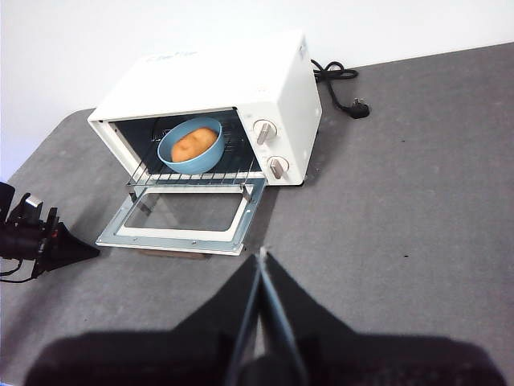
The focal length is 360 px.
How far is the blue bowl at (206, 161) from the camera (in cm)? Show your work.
Real span: about 12.4 cm
Edge pixels: (158, 145), (224, 145)
Apparent span = 224 - 158 = 66 px
Depth = focal length * real span / apparent span = 360 * 12.4 / 66 = 67.6 cm
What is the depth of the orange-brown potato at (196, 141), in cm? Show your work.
Real span: about 9.1 cm
Edge pixels: (171, 157), (213, 132)
Apparent span = sqrt((213 - 171)^2 + (157 - 132)^2) = 49 px
Depth = focal length * real span / apparent span = 360 * 9.1 / 49 = 66.9 cm
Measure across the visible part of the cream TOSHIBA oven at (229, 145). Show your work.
Real span: about 38.7 cm
Edge pixels: (112, 153), (313, 140)
Apparent span = sqrt((313 - 112)^2 + (153 - 140)^2) = 201 px
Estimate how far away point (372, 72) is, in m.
0.846
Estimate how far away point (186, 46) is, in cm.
92.6
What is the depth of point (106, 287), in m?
0.639
